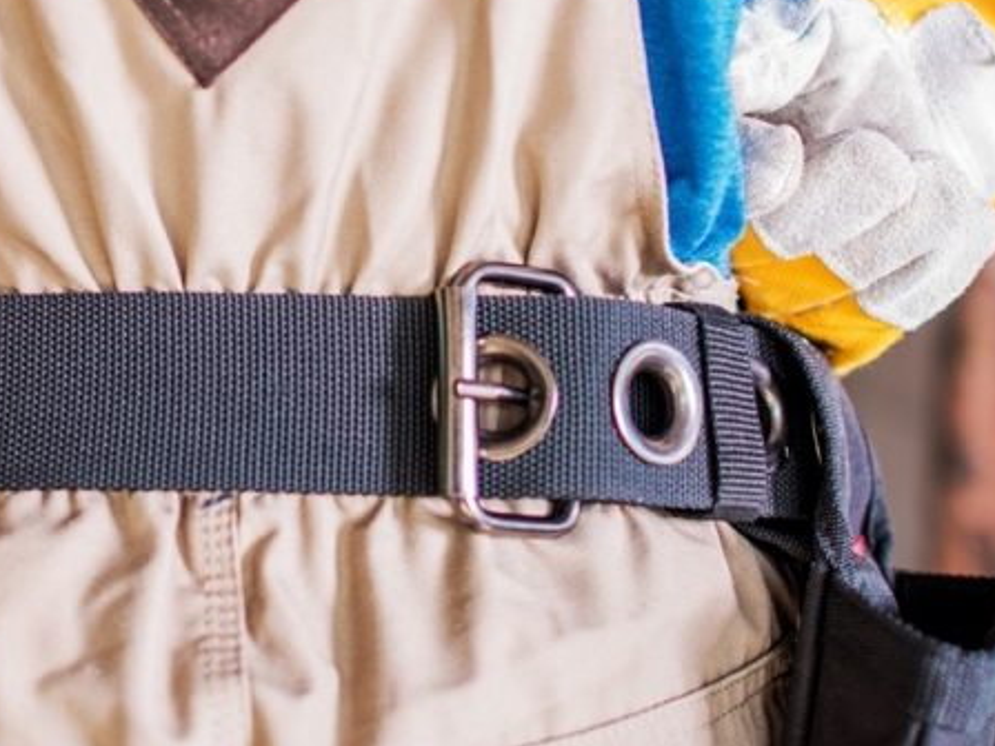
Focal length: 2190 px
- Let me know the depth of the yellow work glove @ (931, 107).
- Roughly 72.8 cm.
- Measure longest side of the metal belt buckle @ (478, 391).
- It comes to about 7.5 cm.
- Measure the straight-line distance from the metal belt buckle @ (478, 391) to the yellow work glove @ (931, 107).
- My estimate is 21.7 cm.
